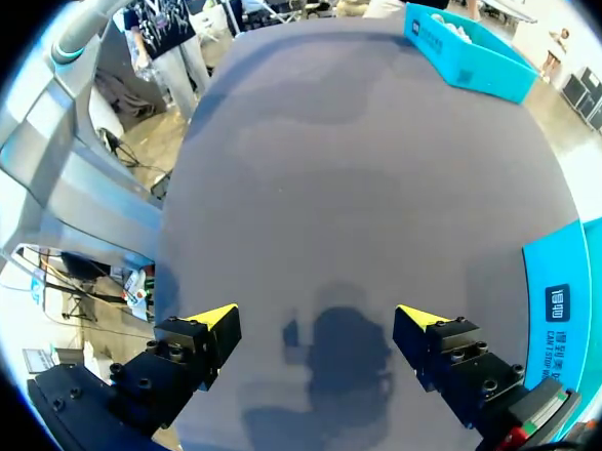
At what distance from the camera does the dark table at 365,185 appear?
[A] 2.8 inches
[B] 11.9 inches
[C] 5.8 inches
[B] 11.9 inches
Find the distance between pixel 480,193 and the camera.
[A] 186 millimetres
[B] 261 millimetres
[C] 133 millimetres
[B] 261 millimetres
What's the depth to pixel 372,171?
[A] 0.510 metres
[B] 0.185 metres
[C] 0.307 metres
[C] 0.307 metres
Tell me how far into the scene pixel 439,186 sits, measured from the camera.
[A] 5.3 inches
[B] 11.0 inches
[B] 11.0 inches
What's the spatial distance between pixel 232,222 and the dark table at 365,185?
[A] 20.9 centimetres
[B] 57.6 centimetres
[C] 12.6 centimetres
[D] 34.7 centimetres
[A] 20.9 centimetres
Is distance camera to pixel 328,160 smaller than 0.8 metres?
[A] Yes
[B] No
[A] Yes
